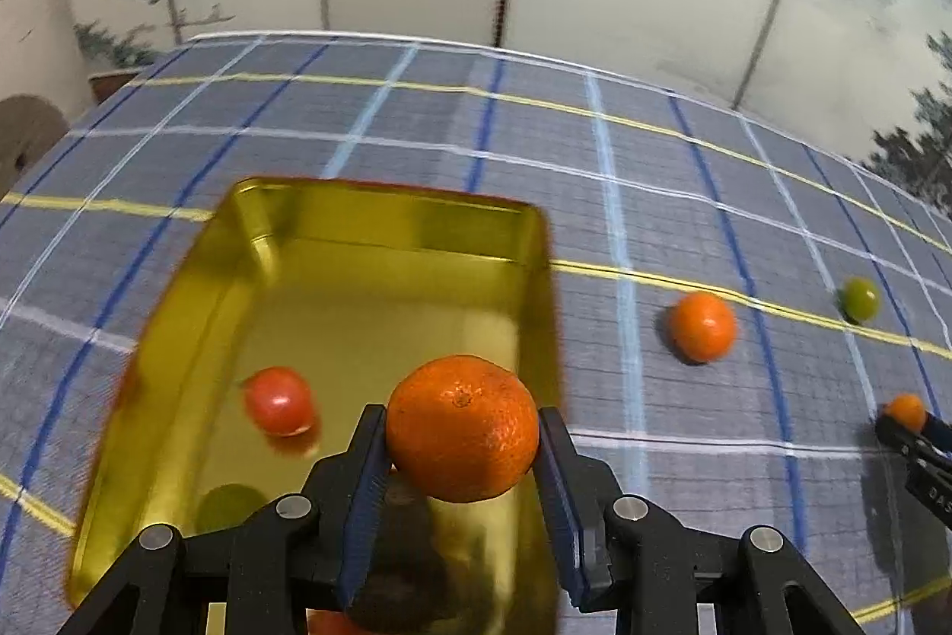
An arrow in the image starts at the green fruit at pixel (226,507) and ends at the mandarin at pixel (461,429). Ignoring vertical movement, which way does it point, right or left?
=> right
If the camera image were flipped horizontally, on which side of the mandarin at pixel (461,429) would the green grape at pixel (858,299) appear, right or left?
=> left
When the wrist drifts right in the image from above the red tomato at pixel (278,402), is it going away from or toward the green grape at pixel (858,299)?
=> toward
